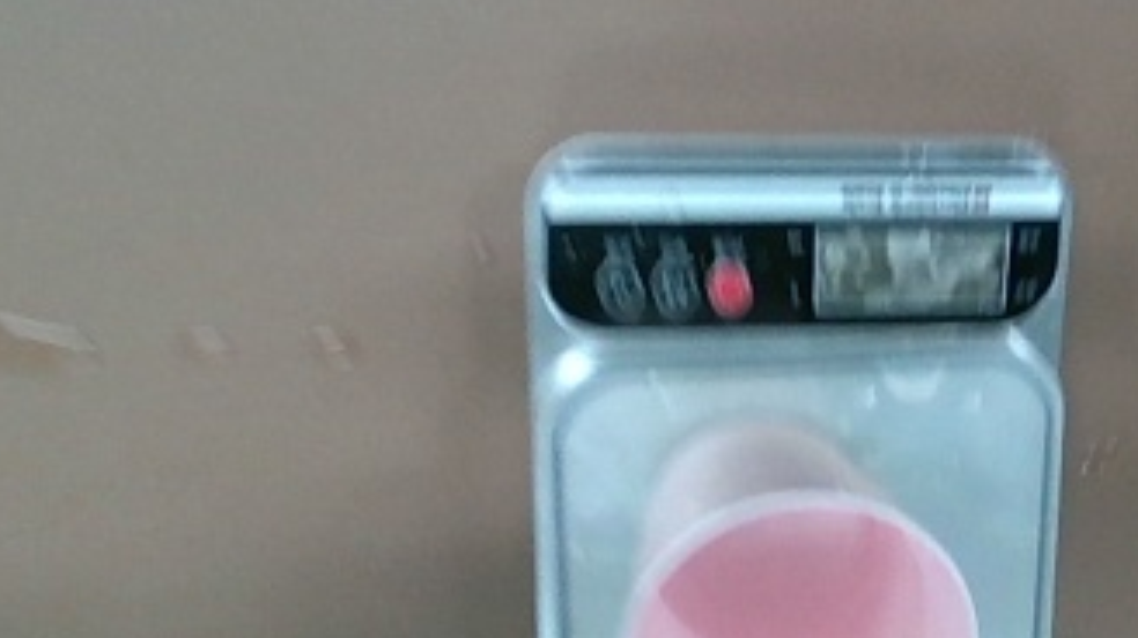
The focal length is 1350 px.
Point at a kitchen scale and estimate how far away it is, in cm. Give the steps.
Position in the image: (799, 410)
Endpoints: (536, 488), (1056, 488)
Size in pixels = 1056 − 536 = 520 px
Physical size ≈ 14.3 cm
Depth = focal length × physical size / size in pixels = 1350 × 14.3 / 520 = 37.1 cm
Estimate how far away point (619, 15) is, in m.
0.358
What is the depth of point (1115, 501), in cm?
42.4
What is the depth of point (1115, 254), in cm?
40.0
